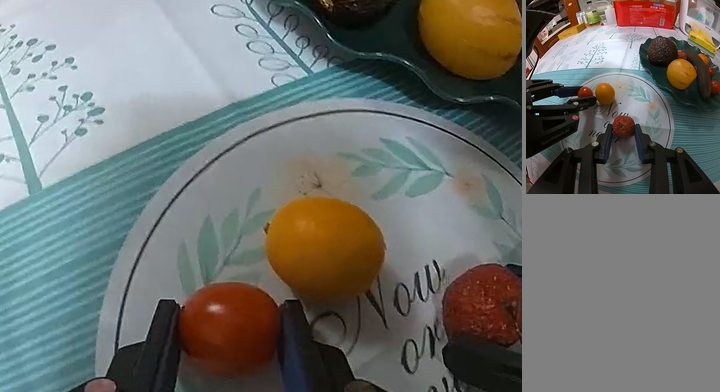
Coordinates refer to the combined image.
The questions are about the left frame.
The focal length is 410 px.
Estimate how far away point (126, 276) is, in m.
0.135
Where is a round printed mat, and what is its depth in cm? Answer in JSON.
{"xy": [457, 186], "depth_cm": 14.8}
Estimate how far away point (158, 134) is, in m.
0.159
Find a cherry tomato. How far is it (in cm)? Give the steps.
Position in the image: (227, 328)
Opposite edges: (229, 281), (229, 376)
Size in the image = 376 - 281 = 95 px
True size ≈ 2.6 cm
Distance = focal length * true size / size in the image = 410 * 2.6 / 95 = 11.2 cm
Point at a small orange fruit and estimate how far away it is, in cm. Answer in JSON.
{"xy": [324, 248], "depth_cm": 11.1}
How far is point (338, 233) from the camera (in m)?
0.112
